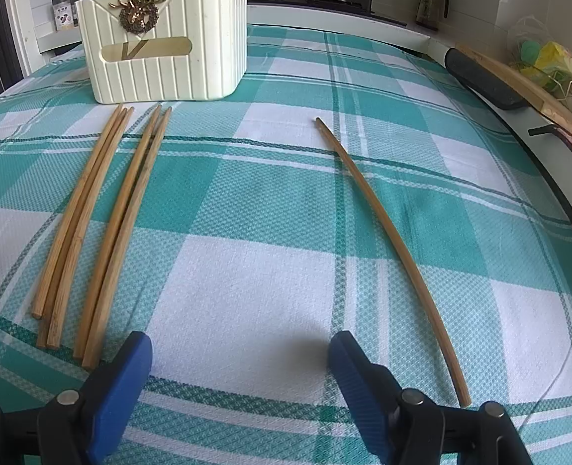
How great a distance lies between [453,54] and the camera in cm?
45.0

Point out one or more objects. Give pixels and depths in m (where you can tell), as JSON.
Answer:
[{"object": "cream ribbed holder", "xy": [165, 48], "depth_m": 0.228}, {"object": "single chopstick", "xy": [399, 247], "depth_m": 0.157}, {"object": "teal checked tablecloth", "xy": [244, 218], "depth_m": 0.165}, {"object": "cutting board", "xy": [488, 78]}]

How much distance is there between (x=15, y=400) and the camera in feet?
0.251

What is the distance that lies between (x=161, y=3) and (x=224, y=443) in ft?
0.997

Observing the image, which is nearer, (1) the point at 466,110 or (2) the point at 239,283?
(2) the point at 239,283

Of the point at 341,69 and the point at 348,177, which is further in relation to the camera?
the point at 341,69

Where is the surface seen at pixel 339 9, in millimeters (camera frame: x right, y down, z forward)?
(164, -582, 636)

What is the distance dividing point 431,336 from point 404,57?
1.967 ft

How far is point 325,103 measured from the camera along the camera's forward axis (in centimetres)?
28.6

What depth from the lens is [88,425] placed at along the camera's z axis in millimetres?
52

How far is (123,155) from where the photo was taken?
199mm

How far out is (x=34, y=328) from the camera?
0.335 ft

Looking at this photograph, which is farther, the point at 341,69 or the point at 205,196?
the point at 341,69

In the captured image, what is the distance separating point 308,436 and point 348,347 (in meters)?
0.037

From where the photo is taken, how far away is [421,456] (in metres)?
0.050

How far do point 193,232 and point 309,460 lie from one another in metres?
0.121

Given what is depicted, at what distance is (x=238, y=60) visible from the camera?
0.286 meters

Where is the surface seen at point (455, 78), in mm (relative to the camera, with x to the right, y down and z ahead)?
(354, -311, 491)
